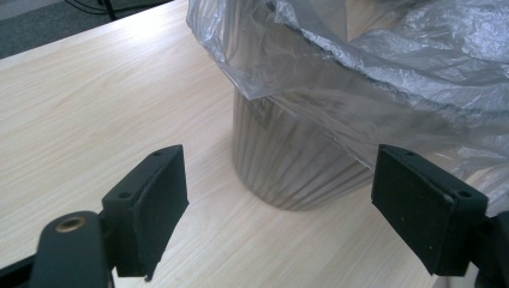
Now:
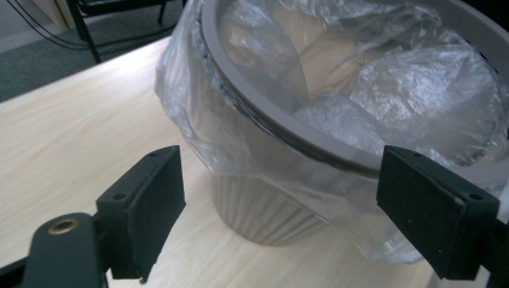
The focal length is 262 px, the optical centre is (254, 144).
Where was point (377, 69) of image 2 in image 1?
[429, 14]
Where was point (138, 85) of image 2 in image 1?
[159, 42]
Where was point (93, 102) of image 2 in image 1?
[113, 57]
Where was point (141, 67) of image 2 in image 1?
[161, 25]
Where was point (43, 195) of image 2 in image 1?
[65, 144]
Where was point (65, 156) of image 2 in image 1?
[85, 108]
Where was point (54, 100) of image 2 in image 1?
[75, 52]
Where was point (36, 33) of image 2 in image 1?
out of view
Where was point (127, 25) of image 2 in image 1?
out of view
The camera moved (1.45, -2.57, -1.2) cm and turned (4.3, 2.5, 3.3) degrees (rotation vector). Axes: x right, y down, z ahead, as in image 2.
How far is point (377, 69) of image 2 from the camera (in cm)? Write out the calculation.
In image 1: (429, 14)
Lens distortion: small
Corrected for the turn = (429, 14) rotated by (-4.3, -2.5, -3.3) degrees = (401, 32)
Parallax in y = 32 - 69 = -37 px
Pixels from centre = 32 - 144 = -112 px
Depth = (focal length * move down - pixels from centre * move ahead) / parallax = (262 * (-2.57) - (-112) * (-1.2)) / (-37) = (-673.34 - 134.4) / (-37) = -807.74 / (-37) = 21.8 cm
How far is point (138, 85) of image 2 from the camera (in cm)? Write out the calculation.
In image 1: (159, 42)
Lens distortion: small
Corrected for the turn = (159, 42) rotated by (-4.3, -2.5, -3.3) degrees = (143, 68)
Parallax in y = 68 - 85 = -17 px
Pixels from centre = 68 - 144 = -76 px
Depth = (focal length * move down - pixels from centre * move ahead) / parallax = (262 * (-2.57) - (-76) * (-1.2)) / (-17) = (-673.34 - 91.2) / (-17) = -764.54 / (-17) = 45.0 cm
